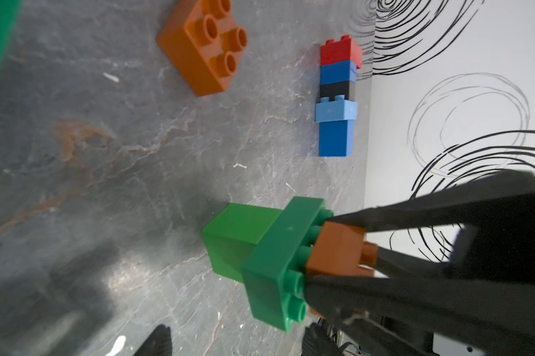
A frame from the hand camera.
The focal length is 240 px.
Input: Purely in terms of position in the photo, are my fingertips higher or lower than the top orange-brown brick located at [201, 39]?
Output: lower
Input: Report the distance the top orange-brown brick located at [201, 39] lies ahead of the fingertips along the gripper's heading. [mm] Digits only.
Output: 56
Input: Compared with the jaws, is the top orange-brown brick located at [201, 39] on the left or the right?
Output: left
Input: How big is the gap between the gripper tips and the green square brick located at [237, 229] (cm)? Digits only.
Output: 5.0
